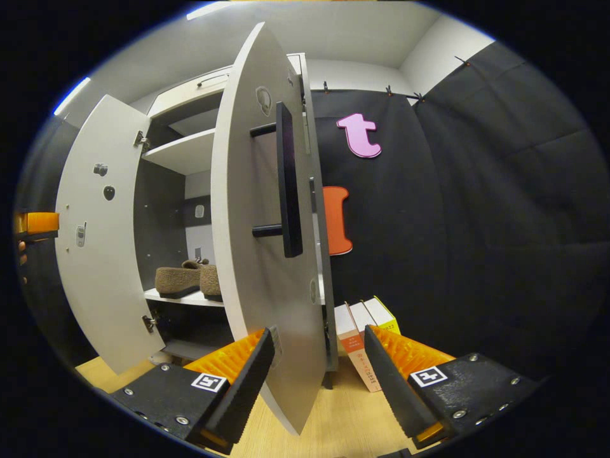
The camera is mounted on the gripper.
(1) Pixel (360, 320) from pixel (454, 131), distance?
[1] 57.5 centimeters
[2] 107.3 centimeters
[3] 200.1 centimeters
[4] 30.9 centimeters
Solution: [2] 107.3 centimeters
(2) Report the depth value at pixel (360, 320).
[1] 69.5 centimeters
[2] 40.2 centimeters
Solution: [2] 40.2 centimeters
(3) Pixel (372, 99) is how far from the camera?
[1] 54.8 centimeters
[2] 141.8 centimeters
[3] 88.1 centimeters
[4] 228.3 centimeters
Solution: [3] 88.1 centimeters
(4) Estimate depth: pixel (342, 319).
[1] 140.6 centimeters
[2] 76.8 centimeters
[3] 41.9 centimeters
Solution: [3] 41.9 centimeters
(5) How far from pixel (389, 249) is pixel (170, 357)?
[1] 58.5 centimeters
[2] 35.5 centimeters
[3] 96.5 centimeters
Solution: [3] 96.5 centimeters
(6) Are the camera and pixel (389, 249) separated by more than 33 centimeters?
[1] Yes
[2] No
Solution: [1] Yes
